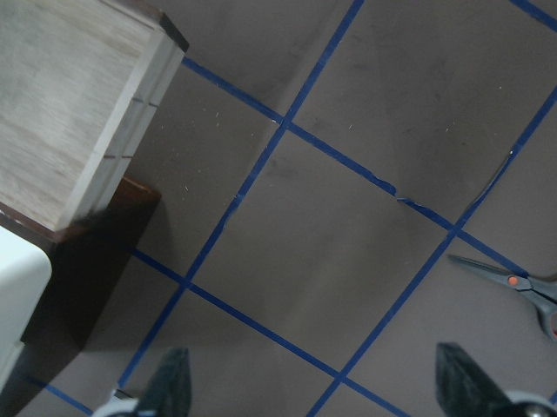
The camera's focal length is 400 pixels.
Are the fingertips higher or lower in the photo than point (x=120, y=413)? higher
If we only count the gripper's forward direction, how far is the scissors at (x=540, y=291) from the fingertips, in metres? 0.313 m
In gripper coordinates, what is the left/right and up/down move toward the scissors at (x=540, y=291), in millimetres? right: 294 mm; down: 72 mm
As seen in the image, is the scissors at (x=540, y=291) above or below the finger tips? above
